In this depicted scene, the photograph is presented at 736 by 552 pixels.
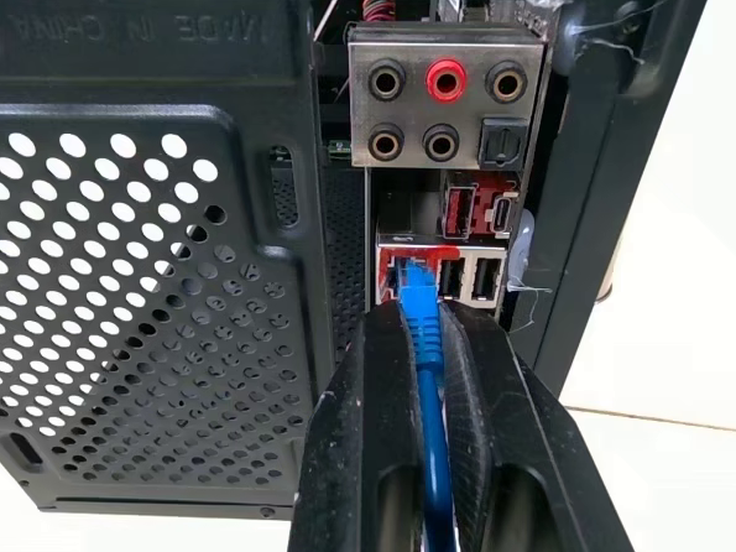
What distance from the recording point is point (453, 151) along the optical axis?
100 millimetres

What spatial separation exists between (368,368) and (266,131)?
0.181 ft

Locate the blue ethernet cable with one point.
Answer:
(423, 347)

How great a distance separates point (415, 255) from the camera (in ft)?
0.391

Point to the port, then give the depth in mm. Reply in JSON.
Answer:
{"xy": [395, 274], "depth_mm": 122}

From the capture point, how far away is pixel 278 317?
12.9 cm

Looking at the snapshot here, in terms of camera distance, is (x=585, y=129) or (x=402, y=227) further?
(x=402, y=227)

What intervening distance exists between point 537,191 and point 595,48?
31mm

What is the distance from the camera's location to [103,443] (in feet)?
0.552

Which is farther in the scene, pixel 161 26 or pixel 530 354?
pixel 530 354

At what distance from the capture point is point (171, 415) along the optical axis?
0.157 metres

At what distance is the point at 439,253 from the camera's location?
4.67 inches

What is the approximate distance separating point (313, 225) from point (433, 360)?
44 mm

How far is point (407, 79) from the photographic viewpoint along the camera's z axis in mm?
93

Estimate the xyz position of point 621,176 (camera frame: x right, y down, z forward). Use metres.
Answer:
(0.055, -0.021, 0.104)

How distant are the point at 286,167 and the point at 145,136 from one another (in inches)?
1.14

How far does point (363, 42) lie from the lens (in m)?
0.089

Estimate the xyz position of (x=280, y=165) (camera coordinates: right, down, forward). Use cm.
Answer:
(-1.9, -2.4, 10.6)
